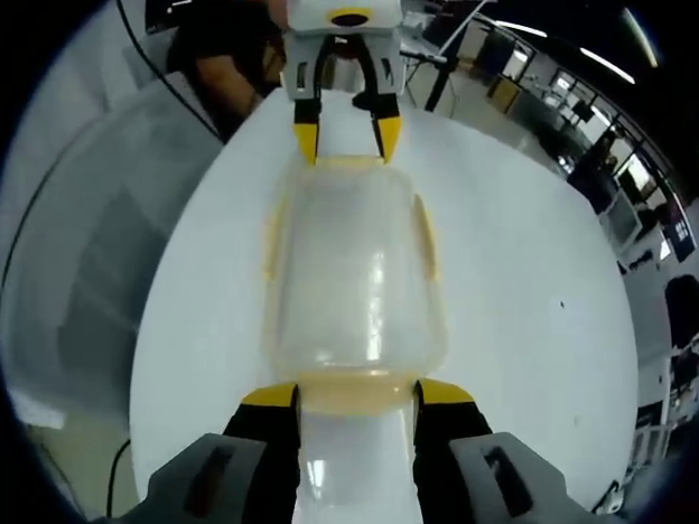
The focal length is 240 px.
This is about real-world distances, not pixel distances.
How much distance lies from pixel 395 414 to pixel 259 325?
0.150 m

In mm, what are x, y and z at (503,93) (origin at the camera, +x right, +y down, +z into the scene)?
(2911, -3288, 2948)

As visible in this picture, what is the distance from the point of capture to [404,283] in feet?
0.645

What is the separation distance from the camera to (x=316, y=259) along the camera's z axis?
195 mm

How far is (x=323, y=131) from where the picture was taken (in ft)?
1.199

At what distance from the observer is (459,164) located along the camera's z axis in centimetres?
39.3

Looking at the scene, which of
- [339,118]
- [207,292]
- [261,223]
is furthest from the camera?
[339,118]

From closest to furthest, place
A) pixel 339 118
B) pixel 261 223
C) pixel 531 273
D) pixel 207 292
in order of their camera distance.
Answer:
1. pixel 207 292
2. pixel 261 223
3. pixel 531 273
4. pixel 339 118

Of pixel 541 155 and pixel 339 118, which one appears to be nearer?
pixel 339 118

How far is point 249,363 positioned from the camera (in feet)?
0.600

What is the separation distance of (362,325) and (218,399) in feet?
0.480

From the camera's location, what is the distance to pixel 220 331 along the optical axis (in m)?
0.191

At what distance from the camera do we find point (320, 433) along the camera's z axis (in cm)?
16.3

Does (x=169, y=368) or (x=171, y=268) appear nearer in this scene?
(x=169, y=368)

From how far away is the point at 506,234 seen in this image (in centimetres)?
32.2

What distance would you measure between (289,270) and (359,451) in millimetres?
172

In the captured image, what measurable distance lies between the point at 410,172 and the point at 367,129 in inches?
5.26

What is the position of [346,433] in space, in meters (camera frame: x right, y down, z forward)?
(-0.003, 0.149, 0.166)

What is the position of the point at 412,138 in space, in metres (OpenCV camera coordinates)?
(0.121, -0.242, 0.405)

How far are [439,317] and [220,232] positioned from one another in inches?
10.20

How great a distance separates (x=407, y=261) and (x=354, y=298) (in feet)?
0.201

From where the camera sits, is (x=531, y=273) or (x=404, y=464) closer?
(x=404, y=464)

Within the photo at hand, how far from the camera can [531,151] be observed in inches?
99.45
